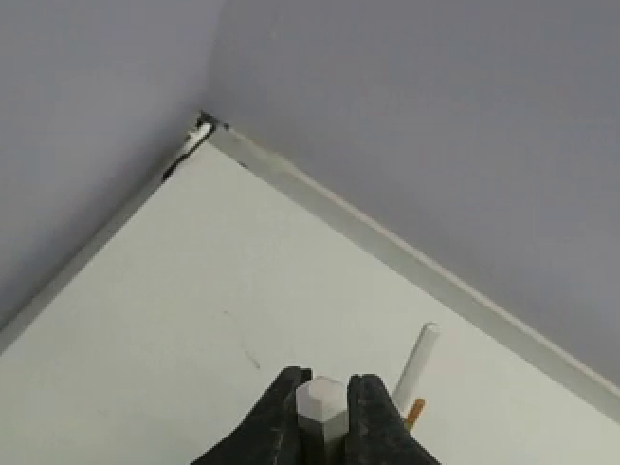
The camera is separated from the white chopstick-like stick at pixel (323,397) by 11.6 centimetres.
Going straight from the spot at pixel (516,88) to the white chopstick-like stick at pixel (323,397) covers 39.3 centimetres.
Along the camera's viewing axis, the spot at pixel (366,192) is 60.0 centimetres out.
